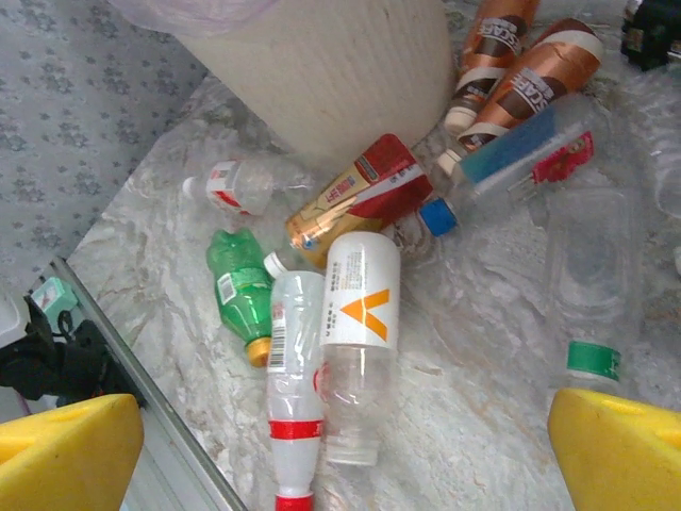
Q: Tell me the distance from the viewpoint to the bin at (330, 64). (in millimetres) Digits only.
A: 339
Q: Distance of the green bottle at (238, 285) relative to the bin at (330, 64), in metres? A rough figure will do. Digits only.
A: 0.22
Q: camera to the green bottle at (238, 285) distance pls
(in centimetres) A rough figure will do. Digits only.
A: 41
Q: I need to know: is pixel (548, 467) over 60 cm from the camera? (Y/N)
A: N
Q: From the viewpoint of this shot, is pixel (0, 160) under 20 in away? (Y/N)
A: N
